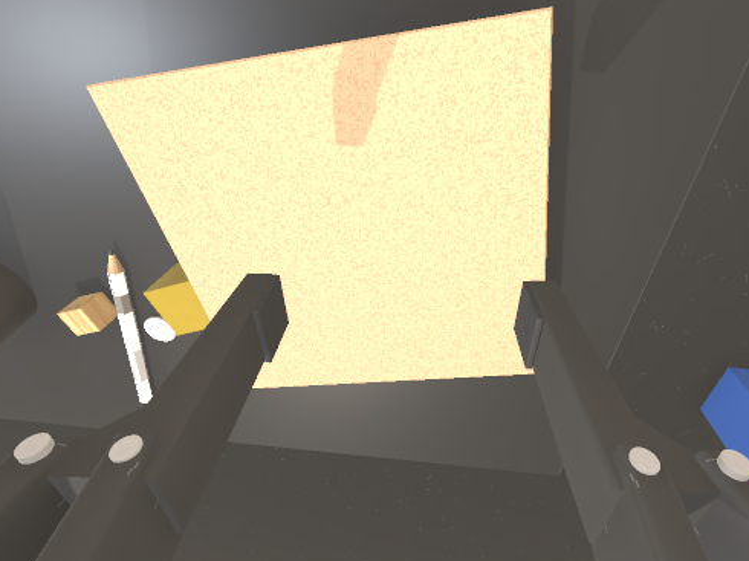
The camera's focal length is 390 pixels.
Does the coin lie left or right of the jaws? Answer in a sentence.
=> The coin lies to the gripper's left.
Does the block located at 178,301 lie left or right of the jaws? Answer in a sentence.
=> The block located at 178,301 lies to the gripper's left.
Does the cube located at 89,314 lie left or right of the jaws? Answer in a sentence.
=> The cube located at 89,314 lies to the gripper's left.
